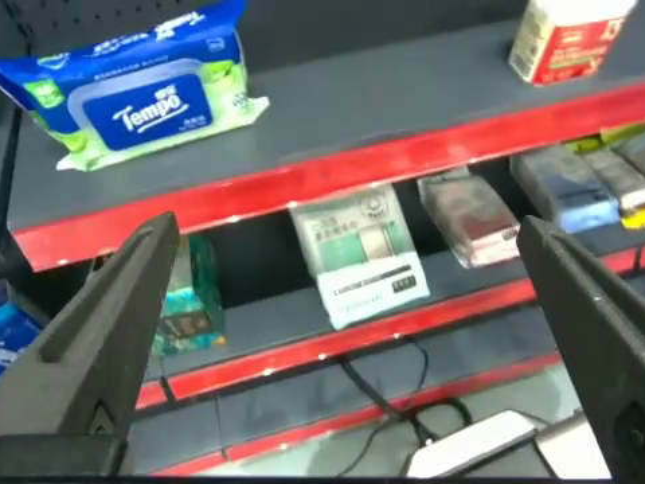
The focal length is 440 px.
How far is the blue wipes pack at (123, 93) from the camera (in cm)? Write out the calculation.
Actual size ~ 18.0 cm
Edges: (32, 117), (244, 63)
Size in the image = sqrt((244 - 32)**2 + (117 - 63)**2) = 219 px
Distance from the camera = focal length * actual size / size in the image = 440 * 18.0 / 219 = 36.2 cm
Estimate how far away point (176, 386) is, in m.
0.73
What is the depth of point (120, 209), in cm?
38.7
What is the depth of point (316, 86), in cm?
45.9
